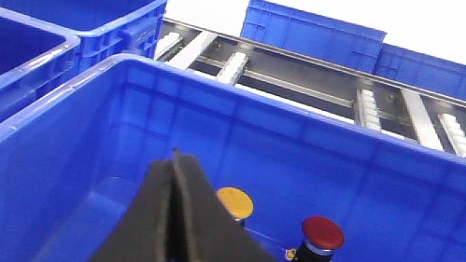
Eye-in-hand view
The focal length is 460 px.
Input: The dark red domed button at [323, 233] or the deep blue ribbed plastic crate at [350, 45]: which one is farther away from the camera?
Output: The deep blue ribbed plastic crate.
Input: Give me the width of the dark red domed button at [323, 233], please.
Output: 4 centimetres or so.
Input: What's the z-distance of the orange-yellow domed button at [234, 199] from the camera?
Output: Around 43 centimetres.
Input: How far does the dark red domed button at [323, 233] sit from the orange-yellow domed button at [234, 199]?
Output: 8 centimetres or so.
